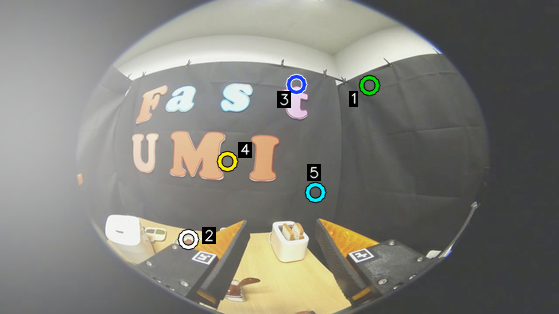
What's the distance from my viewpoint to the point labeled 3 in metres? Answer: approximately 0.809 metres
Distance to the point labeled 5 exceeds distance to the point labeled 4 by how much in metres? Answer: approximately 0.128 metres
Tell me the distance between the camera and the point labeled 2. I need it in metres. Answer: approximately 0.501 metres
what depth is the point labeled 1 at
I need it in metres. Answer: approximately 0.681 metres
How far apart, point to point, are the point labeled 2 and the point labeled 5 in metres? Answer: approximately 0.837 metres
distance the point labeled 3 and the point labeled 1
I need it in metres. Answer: approximately 0.511 metres
